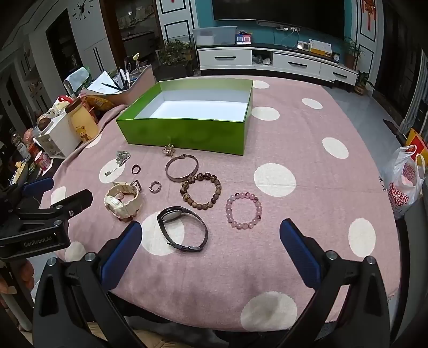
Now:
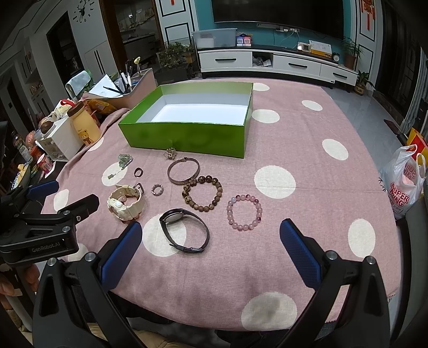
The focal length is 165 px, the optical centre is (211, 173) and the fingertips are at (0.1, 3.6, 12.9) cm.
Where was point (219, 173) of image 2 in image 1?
[218, 170]
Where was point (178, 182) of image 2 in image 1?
[177, 180]
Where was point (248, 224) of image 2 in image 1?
[248, 222]
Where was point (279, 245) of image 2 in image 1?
[279, 244]
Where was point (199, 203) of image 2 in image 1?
[198, 201]
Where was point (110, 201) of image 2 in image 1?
[107, 198]
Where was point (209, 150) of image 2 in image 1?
[208, 146]
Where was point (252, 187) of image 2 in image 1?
[252, 185]
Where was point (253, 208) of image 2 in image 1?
[253, 206]
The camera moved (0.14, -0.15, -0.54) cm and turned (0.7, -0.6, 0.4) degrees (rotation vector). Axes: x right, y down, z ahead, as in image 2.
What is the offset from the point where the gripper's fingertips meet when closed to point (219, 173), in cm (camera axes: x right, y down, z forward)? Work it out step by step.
Same point in image 1: (218, 170)
Lens distortion: small
Corrected for the turn = (218, 170) rotated by (-0.7, 0.6, -0.4) degrees = (220, 172)
Disparity in x = 220 - 219 = 1 px, too small to triangulate
Depth ≈ 28.9 cm
Right of the camera = (x - centre x) · depth / focal length = (219 - 211) · 28.9 / 165 = 1.4 cm
Down from the camera = (y - centre y) · depth / focal length = (173 - 173) · 28.9 / 165 = 0.0 cm
Offset = (right, down, depth) - fingertips = (1.4, 0.0, 28.9) - (0.1, 3.6, 12.9) = (1.3, -3.6, 16.0) cm
Would closing now pinch that exact spot? no
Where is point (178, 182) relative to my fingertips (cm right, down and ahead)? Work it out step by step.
Same point in image 1: (177, 180)
Lens distortion: small
Corrected for the turn = (177, 180) rotated by (-0.7, 0.6, -0.4) degrees = (179, 182)
Disparity in x = 179 - 178 = 1 px, too small to triangulate
Depth ≈ 28.1 cm
Right of the camera = (x - centre x) · depth / focal length = (178 - 211) · 28.1 / 165 = -5.6 cm
Down from the camera = (y - centre y) · depth / focal length = (182 - 173) · 28.1 / 165 = 1.5 cm
Offset = (right, down, depth) - fingertips = (-5.6, 1.5, 28.1) - (0.1, 3.6, 12.9) = (-5.7, -2.1, 15.2) cm
Would closing now pinch that exact spot? no
